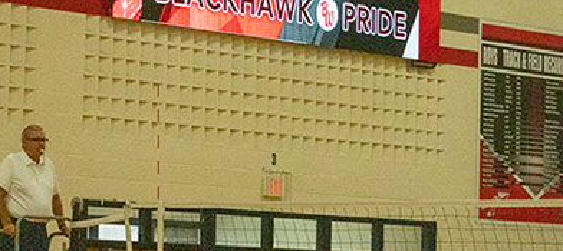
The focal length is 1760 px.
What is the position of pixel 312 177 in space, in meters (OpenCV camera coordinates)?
(0.33, 0.55, 18.63)

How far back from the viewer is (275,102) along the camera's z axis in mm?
18327

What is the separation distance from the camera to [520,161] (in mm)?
20394

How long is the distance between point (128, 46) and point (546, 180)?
582 cm

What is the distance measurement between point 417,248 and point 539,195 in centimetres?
184

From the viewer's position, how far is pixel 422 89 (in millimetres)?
19552

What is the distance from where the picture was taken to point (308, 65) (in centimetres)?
1856

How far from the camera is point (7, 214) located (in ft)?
44.3

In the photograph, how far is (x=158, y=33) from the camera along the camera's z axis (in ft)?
57.4

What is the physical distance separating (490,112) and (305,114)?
2.68m

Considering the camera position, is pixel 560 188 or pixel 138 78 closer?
pixel 138 78

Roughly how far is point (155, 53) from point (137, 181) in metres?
1.27

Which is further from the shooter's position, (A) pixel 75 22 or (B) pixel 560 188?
(B) pixel 560 188

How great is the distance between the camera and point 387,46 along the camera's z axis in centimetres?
1901

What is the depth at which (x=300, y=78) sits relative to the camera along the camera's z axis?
18508mm

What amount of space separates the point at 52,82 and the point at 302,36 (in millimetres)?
2919

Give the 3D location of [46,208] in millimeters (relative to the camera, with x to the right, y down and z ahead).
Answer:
(-1817, 644, 13751)

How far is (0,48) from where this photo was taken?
644 inches

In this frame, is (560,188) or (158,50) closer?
(158,50)

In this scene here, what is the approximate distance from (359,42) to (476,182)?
2.41m

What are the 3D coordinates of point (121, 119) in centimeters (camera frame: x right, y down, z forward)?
(-156, -6, 1725)
